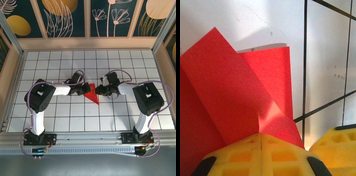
Say the depth of the sheet @ (232, 92). Tell me briefly.
Answer: The z-distance from the camera to the sheet @ (232, 92) is 0.072 m.
Find the depth of the point at (337, 43). Tell me briefly.
Answer: Along the camera's viewing axis, the point at (337, 43) is 0.166 m out.
Can you tell how far the point at (243, 48) is from the camera? Tell me briefly.
Answer: The distance from the camera to the point at (243, 48) is 0.080 m.
Distance of the point at (311, 162) from the lens? Tell me briefly.
Answer: The camera sees the point at (311, 162) at a depth of 0.061 m.
Distance between the sheet @ (232, 92) and the point at (352, 57) please
Tell me briefly.
Answer: The vector from the sheet @ (232, 92) to the point at (352, 57) has a length of 0.191 m.
